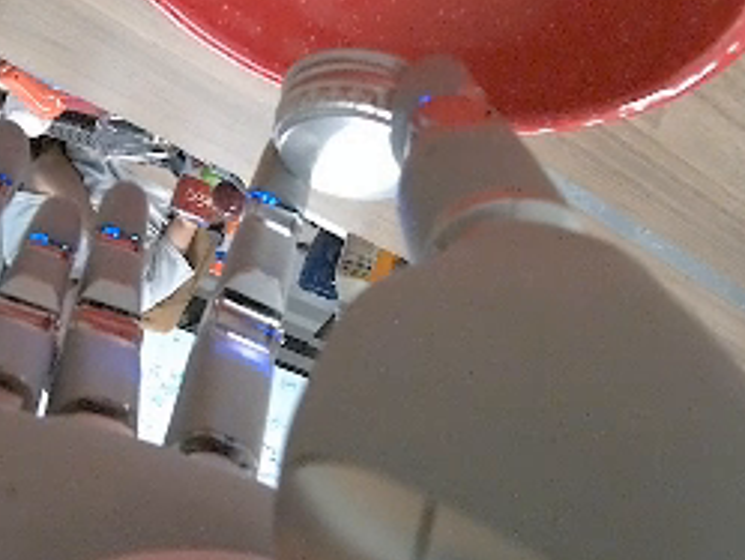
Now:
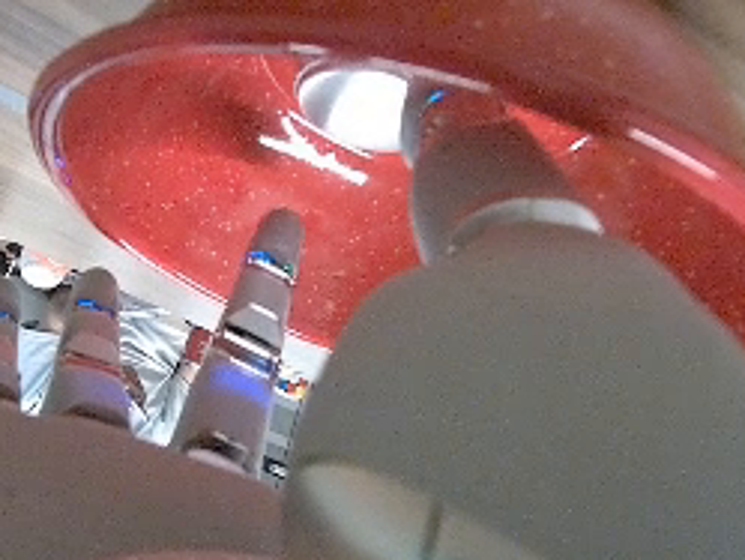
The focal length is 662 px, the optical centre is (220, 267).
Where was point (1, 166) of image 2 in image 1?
out of view
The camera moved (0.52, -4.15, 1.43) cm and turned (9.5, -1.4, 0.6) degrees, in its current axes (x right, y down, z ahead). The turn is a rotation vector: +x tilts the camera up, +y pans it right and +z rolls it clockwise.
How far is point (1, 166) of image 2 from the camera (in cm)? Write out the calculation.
Same point in image 1: out of view, so can't triangulate
Estimated depth ≈ 35.2 cm
